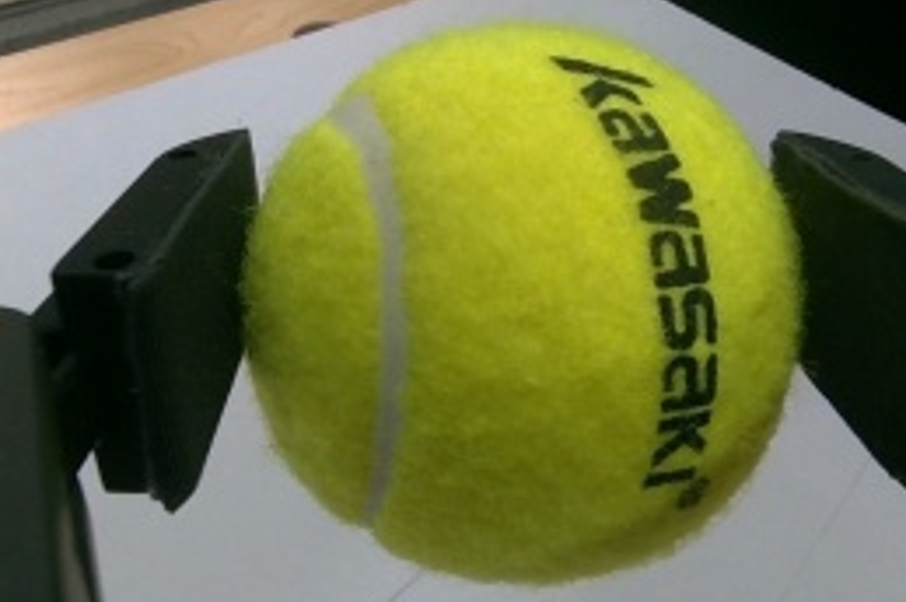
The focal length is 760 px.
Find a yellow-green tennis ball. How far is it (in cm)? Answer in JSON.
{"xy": [526, 292], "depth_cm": 7.6}
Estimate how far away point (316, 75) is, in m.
0.461
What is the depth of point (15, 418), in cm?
6.2
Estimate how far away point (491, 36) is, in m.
0.091
